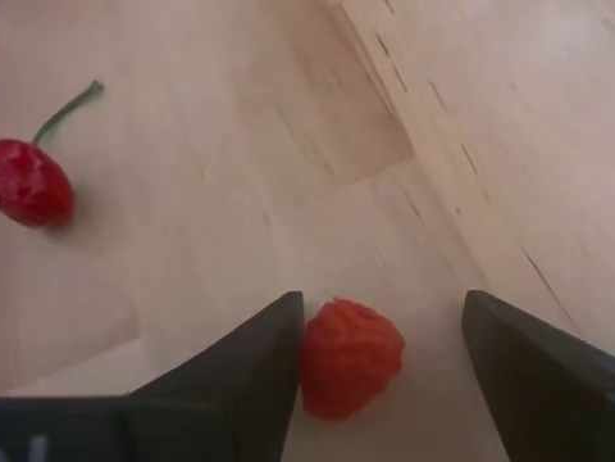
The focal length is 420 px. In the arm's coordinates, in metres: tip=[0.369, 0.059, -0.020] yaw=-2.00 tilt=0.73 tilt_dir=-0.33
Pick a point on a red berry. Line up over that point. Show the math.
Red berry: pixel (351, 357)
Going straight down, the gripper lands at: (391, 305)
Gap right in the image: about -0.009 m
Gap up in the image: about -0.014 m
Image right, in the arm's axes = (cos(yaw), sin(yaw)) = (cos(-2.00), sin(-2.00)) = (-0.416, -0.909)
Image up, in the arm's axes = (-sin(yaw), cos(yaw)) = (0.909, -0.416)
Move = gap right * image right + gap up * image up = -0.009 * (-0.416, -0.909) + (-0.014) * (0.909, -0.416) = (-0.009, 0.014) m
Target = tip + move = (0.369, 0.059) + (-0.009, 0.014) = (0.360, 0.073) m
Distance to move = sqrt((-0.009)^2 + 0.014^2) = 0.017 m
Lined up before moving (within 0.02 m)? 0.017 < 0.02, so yes
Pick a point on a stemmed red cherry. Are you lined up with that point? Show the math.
Stemmed red cherry: pixel (21, 181)
Going straight down, the gripper lands at: (391, 305)
Gap right in the image: about -0.094 m
Gap up in the image: about 0.028 m
Image right, in the arm's axes = (cos(yaw), sin(yaw)) = (cos(-2.00), sin(-2.00)) = (-0.416, -0.909)
Image up, in the arm's axes = (-sin(yaw), cos(yaw)) = (0.909, -0.416)
Move = gap right * image right + gap up * image up = -0.094 * (-0.416, -0.909) + 0.028 * (0.909, -0.416) = (0.065, 0.074) m
Target = tip + move = (0.369, 0.059) + (0.065, 0.074) = (0.434, 0.133) m
Distance to move = sqrt(0.065^2 + 0.074^2) = 0.098 m
Lined up (within 0.02 m)? 0.098 >= 0.02, so no
